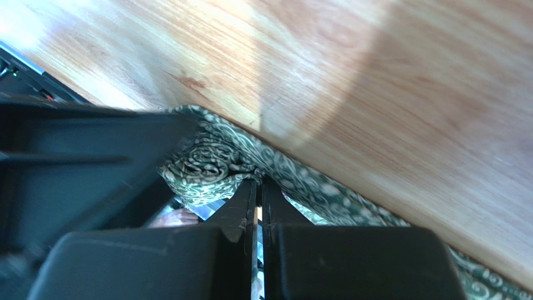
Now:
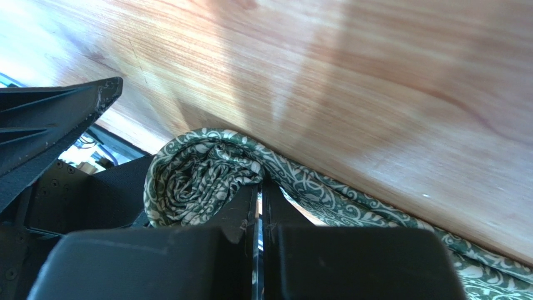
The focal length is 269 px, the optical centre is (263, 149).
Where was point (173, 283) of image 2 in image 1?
on the gripper
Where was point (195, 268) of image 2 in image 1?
on the gripper
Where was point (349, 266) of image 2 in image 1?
on the gripper
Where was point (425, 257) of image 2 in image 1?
on the gripper
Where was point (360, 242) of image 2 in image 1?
on the gripper
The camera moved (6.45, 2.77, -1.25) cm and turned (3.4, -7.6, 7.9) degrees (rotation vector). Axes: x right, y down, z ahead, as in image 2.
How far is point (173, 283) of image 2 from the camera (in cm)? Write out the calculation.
In image 1: it moves with the camera, so can't triangulate
Depth by eye ≈ 3.0 cm
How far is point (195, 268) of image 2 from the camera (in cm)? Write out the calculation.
In image 1: it moves with the camera, so can't triangulate
Depth by eye ≈ 3.2 cm
